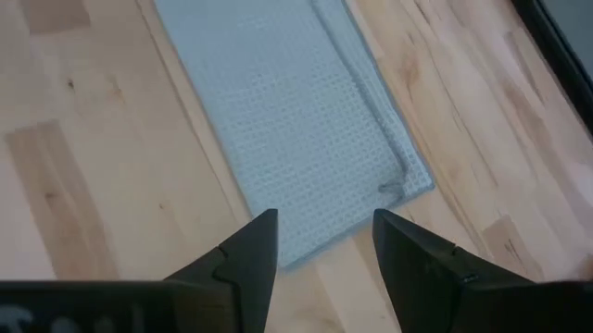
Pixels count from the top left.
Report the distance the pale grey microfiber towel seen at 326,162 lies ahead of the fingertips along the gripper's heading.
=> 17.6 cm along the approach axis.
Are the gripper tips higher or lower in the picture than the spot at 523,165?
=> In the picture, the gripper tips appear lower than the spot at 523,165.
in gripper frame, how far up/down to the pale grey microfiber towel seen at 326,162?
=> Shift 4.1 cm down.
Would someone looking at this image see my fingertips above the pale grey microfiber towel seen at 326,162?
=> No.
